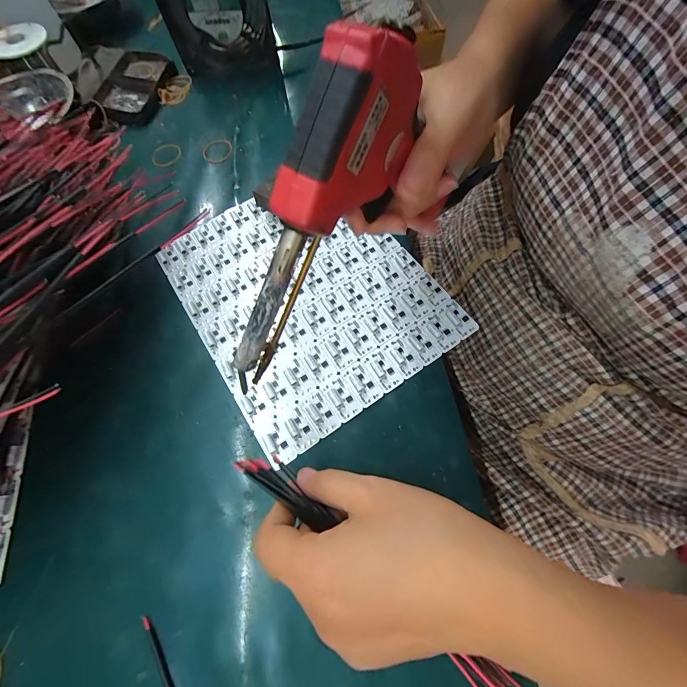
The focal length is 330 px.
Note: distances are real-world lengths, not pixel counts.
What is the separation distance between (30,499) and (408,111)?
35.6 cm

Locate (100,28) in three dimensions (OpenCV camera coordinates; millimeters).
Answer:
(-350, -454, 477)

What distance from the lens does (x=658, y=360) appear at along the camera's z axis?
0.19 meters

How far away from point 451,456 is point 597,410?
12.9 centimetres

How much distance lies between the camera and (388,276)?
300 millimetres

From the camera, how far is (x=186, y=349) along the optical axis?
284 mm

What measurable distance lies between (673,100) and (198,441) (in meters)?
0.33

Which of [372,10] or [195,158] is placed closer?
[195,158]

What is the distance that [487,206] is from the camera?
0.32 meters

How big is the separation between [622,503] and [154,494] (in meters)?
0.40

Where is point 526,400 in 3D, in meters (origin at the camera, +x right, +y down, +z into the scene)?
(0.162, 0.050, 0.292)

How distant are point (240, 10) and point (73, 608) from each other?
582mm

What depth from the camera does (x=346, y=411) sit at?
253 mm

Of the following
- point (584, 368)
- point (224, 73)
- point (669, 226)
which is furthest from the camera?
point (224, 73)

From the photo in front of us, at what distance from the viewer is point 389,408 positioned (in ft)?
0.83

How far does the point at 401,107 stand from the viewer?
0.517 ft

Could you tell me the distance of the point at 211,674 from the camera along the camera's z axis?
196mm

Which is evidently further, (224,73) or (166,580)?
(224,73)

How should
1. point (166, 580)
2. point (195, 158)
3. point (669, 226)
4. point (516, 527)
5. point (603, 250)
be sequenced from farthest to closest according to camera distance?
point (195, 158) > point (516, 527) > point (166, 580) > point (603, 250) > point (669, 226)

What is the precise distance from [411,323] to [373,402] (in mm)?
76

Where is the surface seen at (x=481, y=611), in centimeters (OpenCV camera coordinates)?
(5.6, 10.9, 13.5)

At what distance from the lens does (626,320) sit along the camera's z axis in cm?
18.9

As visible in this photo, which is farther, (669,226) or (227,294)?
(227,294)
